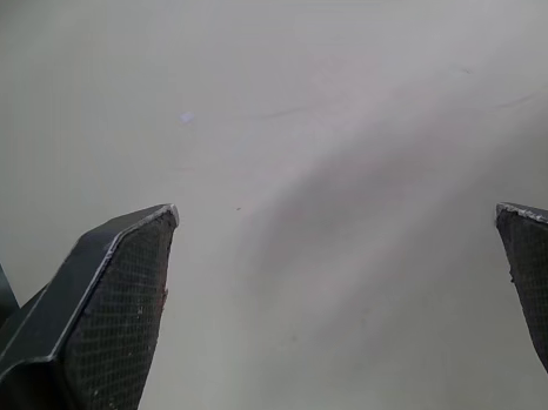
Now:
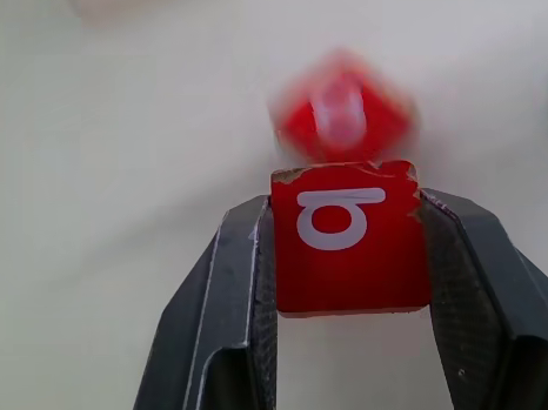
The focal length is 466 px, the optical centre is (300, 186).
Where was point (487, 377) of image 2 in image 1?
on the gripper
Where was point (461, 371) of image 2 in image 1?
on the gripper
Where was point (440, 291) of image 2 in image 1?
on the gripper
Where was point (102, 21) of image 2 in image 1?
[384, 90]
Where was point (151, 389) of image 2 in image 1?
on the gripper
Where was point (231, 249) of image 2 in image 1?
on the gripper
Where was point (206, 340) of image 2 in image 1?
on the gripper
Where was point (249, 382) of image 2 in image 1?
on the gripper
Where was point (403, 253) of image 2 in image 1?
out of view
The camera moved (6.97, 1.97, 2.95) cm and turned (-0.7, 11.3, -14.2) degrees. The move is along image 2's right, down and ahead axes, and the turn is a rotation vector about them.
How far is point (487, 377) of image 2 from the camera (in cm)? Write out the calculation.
Match in image 1: it moves with the camera, so can't triangulate
Depth by eye ≈ 6.3 cm
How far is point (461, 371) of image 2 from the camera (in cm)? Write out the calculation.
Match in image 1: it moves with the camera, so can't triangulate
Depth by eye ≈ 7.2 cm
